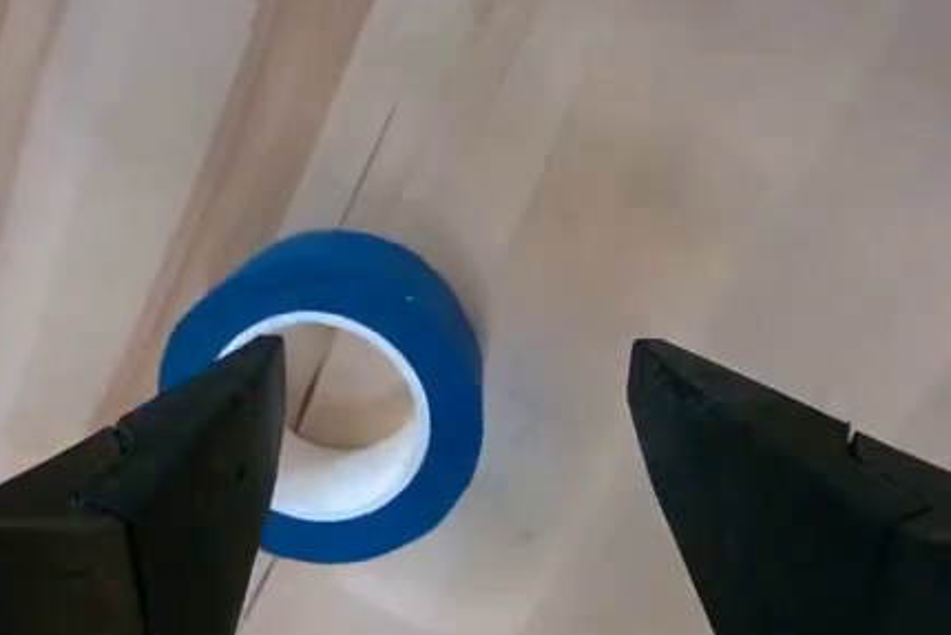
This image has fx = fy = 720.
Query: wrist cam says up or down from the gripper axis for the blue tape roll at (337,397)?
Result: Down
Query: How far does the arm still need to advance before the fingertips are even with the blue tape roll at (337,397)?
Result: Around 0.048 m
Query: For the next grasp on the blue tape roll at (337,397), shift left or shift right?
Result: Left
